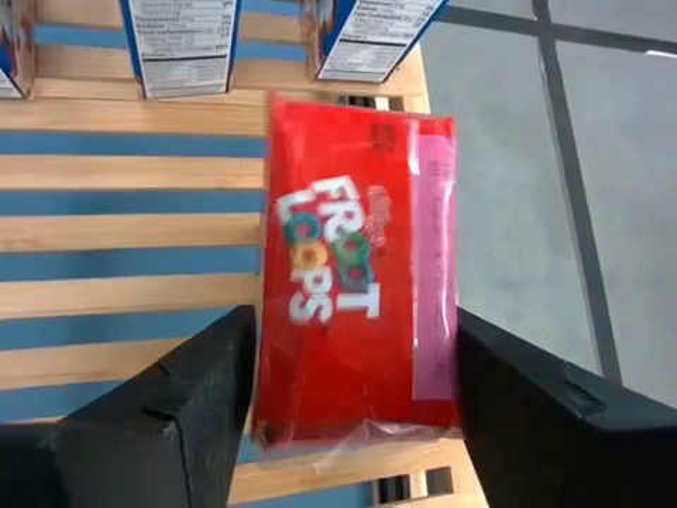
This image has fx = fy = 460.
the red cereal box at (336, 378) offset left or right of the gripper	left by 0.006 m
